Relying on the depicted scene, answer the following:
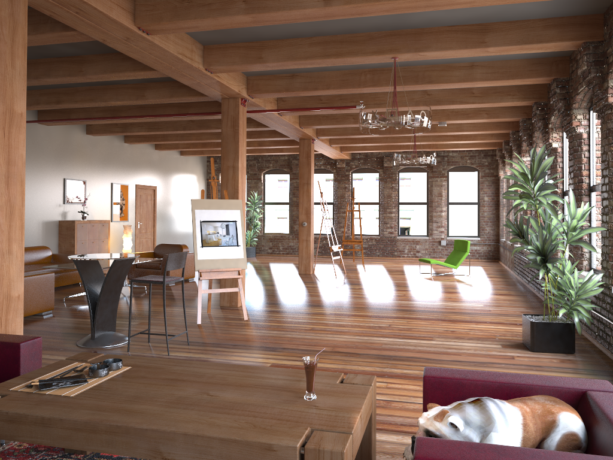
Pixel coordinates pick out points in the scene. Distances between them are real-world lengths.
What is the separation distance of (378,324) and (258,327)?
1503 mm

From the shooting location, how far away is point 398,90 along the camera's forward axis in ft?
24.5

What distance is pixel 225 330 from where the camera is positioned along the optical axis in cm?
625

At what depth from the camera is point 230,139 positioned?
784 centimetres

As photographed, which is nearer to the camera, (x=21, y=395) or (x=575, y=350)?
(x=21, y=395)

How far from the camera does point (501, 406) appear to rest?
83.8 inches

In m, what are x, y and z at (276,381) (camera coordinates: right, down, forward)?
(-0.15, 0.87, 2.61)

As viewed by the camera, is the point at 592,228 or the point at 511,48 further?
the point at 511,48

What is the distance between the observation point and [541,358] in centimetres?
510

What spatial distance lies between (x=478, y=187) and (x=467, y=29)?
1095 centimetres

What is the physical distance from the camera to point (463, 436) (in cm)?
205

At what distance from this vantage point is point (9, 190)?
3.67 metres

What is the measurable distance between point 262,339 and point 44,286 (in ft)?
10.8

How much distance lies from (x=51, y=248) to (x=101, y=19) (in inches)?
293

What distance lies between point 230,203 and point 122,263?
6.33 ft

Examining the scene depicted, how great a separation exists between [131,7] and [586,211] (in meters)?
4.70

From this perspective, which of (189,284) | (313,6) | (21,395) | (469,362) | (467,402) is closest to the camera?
(467,402)

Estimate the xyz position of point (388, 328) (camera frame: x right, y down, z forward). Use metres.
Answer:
(0.99, 1.48, 6.39)

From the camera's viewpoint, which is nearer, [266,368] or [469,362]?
[266,368]

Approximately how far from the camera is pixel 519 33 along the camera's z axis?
548 cm

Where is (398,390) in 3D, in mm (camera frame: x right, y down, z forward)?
(718, 1447, 4141)

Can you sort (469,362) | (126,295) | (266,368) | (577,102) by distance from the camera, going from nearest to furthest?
(266,368) → (469,362) → (577,102) → (126,295)

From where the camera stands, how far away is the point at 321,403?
2.31 meters
